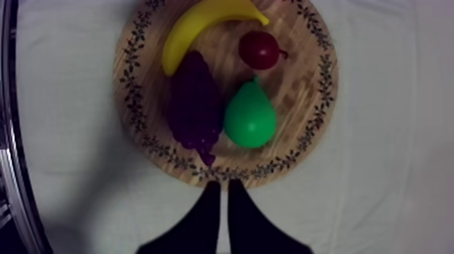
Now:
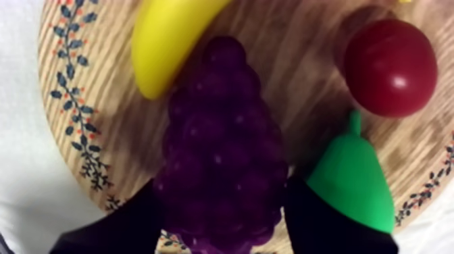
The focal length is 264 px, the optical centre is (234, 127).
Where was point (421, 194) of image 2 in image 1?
[315, 120]
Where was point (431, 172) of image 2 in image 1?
[315, 105]
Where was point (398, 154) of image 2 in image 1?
[289, 98]
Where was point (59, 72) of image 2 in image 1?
[125, 69]
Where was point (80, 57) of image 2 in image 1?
[136, 62]
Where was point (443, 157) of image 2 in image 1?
[319, 95]
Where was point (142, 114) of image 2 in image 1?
[163, 87]
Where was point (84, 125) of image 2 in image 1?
[135, 94]
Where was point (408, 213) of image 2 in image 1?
[312, 134]
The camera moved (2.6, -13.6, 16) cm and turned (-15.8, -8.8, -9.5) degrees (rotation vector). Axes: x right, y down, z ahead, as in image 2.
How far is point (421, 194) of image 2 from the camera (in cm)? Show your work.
Match in image 1: (315, 120)
Lens distortion: too large to triangulate
Depth ≈ 17.0 cm
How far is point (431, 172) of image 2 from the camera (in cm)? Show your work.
Match in image 1: (315, 105)
Lens distortion: too large to triangulate
Depth ≈ 16.1 cm
